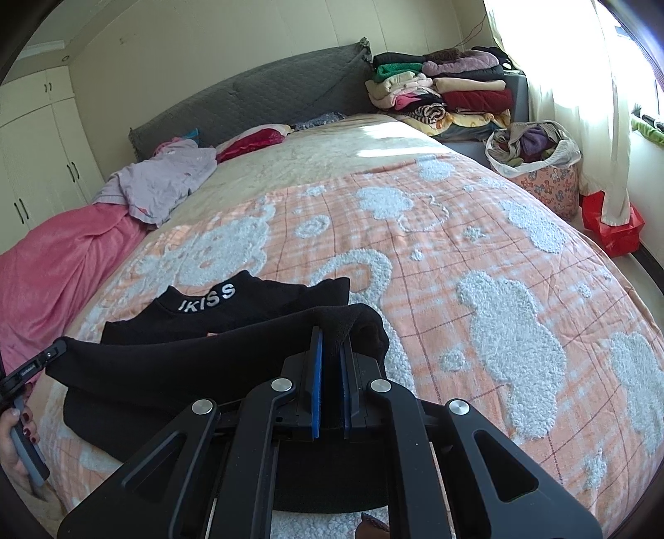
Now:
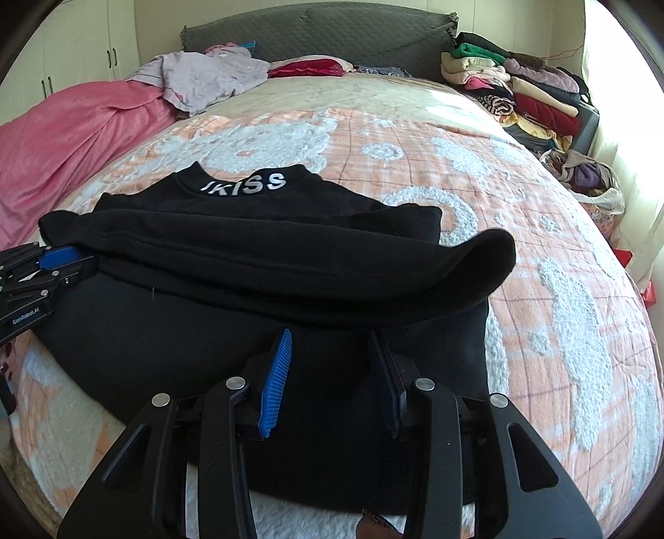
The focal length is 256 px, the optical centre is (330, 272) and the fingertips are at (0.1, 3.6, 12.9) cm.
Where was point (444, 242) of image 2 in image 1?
[360, 301]
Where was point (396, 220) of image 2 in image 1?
[314, 299]
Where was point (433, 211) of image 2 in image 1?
[341, 283]
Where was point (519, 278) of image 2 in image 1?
[433, 307]
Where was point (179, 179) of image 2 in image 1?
[161, 304]
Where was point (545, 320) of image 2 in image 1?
[460, 337]
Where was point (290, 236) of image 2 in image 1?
[230, 344]
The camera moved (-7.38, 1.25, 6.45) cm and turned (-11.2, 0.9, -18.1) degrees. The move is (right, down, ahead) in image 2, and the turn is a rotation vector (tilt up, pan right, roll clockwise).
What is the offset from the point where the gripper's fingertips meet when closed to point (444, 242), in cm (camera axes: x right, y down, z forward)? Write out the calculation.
In image 1: (360, 301)
Lens distortion: too large to triangulate
Estimated depth ~ 20.1 cm
Right of the camera ~ 9.7 cm
Down from the camera ~ -2.5 cm
Offset = (right, down, depth) - fingertips = (9.7, -2.5, 20.1) - (0.1, 3.6, 12.9) = (9.6, -6.1, 7.2) cm
Between the fingers? no
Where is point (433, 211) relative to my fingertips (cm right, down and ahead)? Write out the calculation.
In image 1: (341, 283)
Lens distortion: too large to triangulate
Estimated depth ~ 19.0 cm
Right of the camera ~ 8.4 cm
Down from the camera ~ -4.9 cm
Offset = (right, down, depth) - fingertips = (8.4, -4.9, 19.0) - (0.1, 3.6, 12.9) = (8.3, -8.5, 6.1) cm
Between the fingers? no
